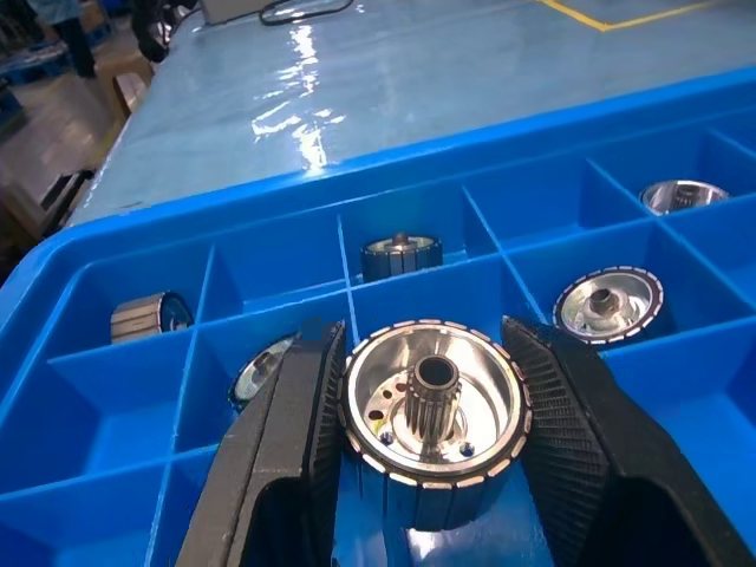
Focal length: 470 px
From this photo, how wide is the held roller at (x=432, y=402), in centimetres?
Somewhere near 3.3 cm.
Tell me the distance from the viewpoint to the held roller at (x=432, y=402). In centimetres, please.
7.7 cm.
